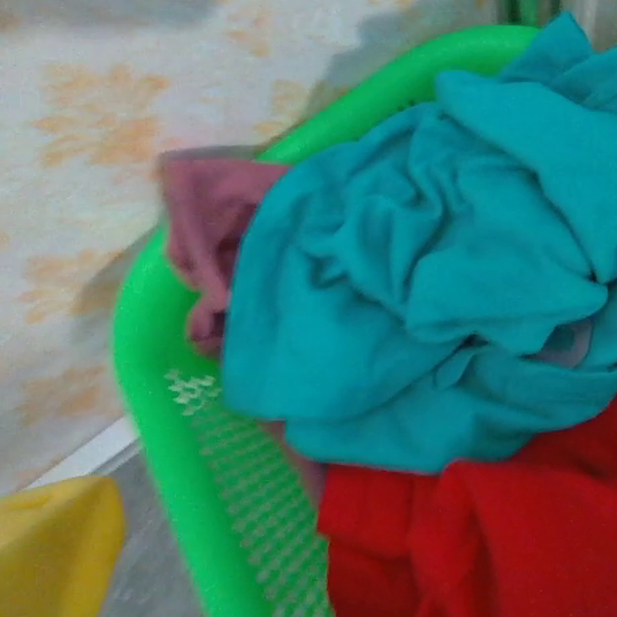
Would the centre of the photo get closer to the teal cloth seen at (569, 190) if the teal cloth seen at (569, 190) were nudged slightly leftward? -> Yes
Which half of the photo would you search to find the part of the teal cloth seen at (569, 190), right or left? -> Right
